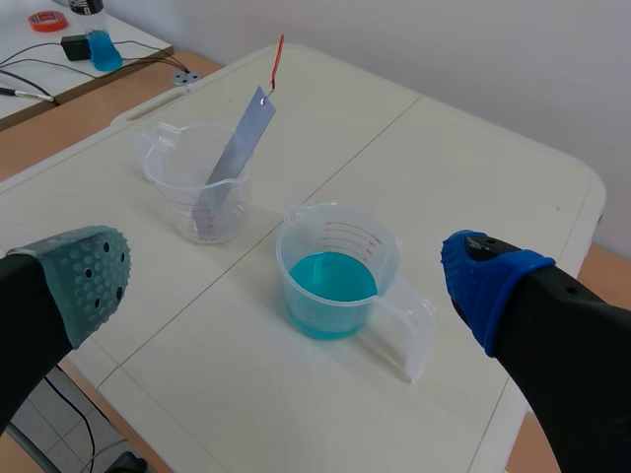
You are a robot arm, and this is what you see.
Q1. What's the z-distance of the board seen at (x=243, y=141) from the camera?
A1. 13.7 in

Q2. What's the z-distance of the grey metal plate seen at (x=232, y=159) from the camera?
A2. 14.2 in

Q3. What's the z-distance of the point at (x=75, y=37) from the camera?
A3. 36.9 in

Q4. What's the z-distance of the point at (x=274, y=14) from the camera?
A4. 31.9 in

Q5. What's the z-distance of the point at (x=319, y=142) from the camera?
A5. 19.7 in

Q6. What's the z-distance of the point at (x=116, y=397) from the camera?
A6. 11.4 in

